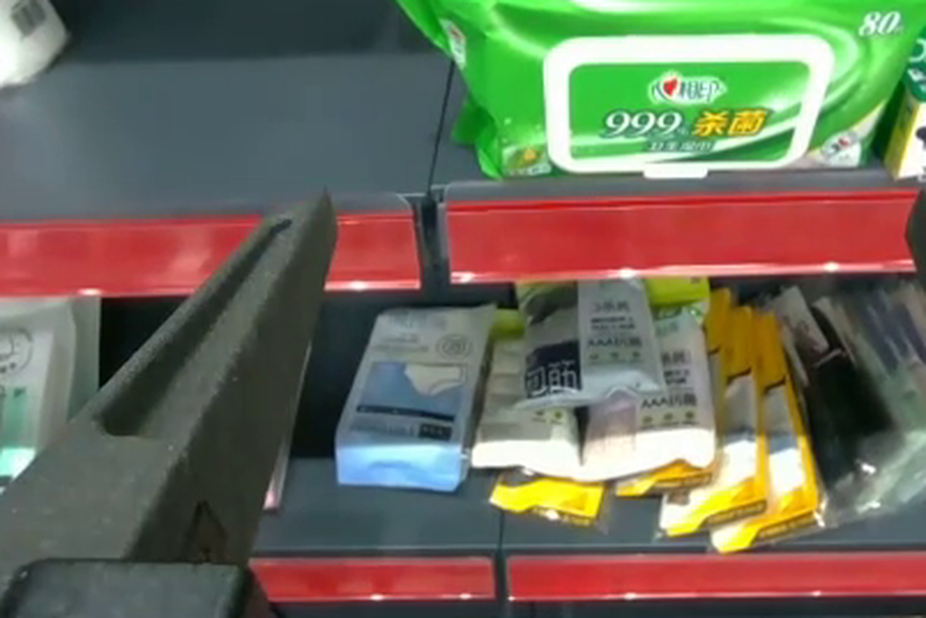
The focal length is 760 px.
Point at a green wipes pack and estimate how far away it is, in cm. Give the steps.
Pixel: (676, 35)
Opposite edges: (460, 69), (919, 34)
Span in the image = sqrt((919 - 460)^2 + (69 - 34)^2) = 460 px
Real span: about 20.0 cm
Distance from the camera = focal length * real span / span in the image = 760 * 20.0 / 460 = 33.0 cm
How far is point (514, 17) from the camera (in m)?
0.301
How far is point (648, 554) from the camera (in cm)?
71.2
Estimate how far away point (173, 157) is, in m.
0.407
